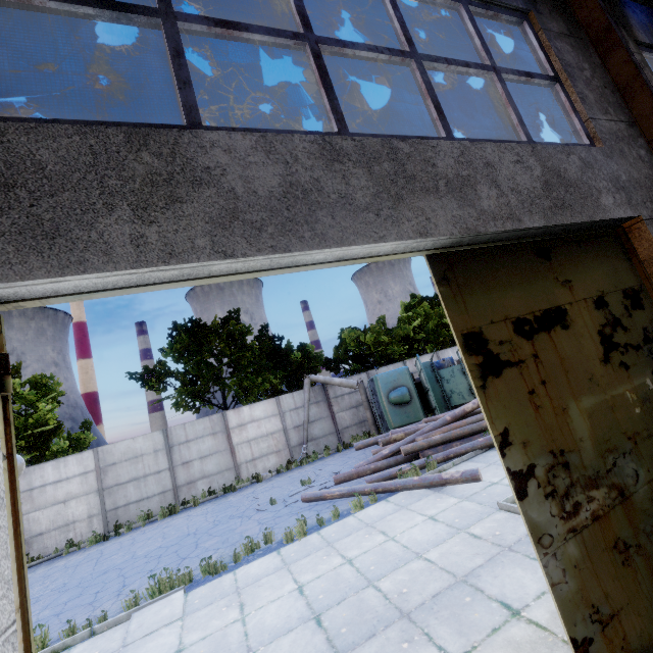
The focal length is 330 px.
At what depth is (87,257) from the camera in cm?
163

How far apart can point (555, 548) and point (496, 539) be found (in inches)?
159

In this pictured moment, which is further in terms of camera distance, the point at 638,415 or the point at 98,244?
the point at 638,415

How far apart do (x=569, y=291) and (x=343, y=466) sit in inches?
489

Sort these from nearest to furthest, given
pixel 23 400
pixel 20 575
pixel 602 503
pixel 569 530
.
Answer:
pixel 20 575, pixel 569 530, pixel 602 503, pixel 23 400

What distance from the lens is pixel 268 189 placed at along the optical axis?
2094 mm

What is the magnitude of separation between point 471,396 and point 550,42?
1578cm

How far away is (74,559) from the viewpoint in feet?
39.1

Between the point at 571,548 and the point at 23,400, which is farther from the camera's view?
the point at 23,400

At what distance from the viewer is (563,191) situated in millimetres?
3223

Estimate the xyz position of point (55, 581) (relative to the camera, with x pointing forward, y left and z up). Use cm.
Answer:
(1016, 843, -792)

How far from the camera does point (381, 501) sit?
8.76 m

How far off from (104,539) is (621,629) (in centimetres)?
1688

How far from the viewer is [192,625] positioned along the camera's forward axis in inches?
222

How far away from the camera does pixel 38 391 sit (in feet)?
54.9

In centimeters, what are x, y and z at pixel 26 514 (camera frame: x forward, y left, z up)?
(1362, 1254, -786)

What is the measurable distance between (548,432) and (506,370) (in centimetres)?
57

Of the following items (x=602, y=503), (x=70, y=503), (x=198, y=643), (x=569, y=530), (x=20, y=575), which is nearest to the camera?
(x=20, y=575)

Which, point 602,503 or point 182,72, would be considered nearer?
point 182,72

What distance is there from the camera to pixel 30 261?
154 centimetres

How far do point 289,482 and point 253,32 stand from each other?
14.6 meters

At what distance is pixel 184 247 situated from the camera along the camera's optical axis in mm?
1805

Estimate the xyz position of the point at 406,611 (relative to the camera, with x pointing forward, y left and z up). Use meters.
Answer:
(4.49, -1.10, -3.92)
